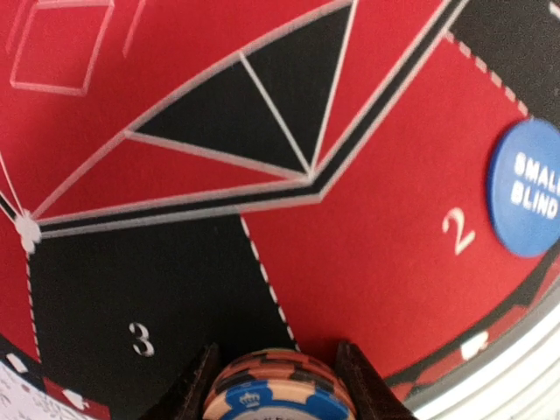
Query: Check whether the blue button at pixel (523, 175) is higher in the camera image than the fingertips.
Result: Yes.
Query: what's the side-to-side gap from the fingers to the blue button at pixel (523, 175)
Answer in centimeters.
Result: Right 8.3 centimeters.
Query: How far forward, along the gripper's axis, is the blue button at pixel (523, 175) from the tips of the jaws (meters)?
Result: 0.012 meters.
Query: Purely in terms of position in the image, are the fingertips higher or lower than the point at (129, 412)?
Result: Higher.
